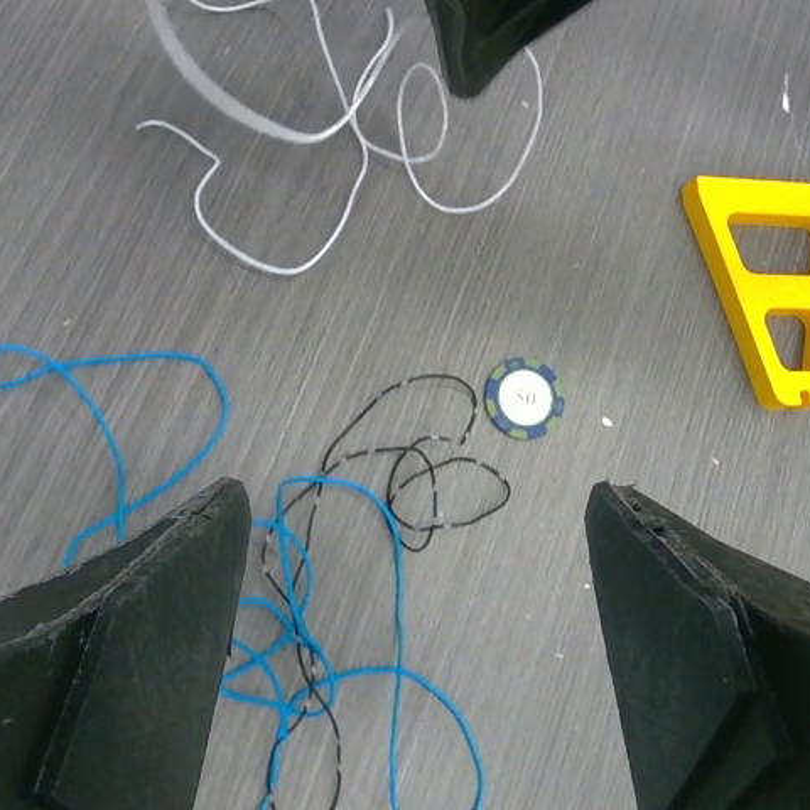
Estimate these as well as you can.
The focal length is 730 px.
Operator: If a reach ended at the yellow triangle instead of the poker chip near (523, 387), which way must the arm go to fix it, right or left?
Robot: left
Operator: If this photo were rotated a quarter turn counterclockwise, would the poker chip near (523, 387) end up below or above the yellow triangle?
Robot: below
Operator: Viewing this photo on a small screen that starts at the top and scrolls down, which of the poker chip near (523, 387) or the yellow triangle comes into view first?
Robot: the yellow triangle
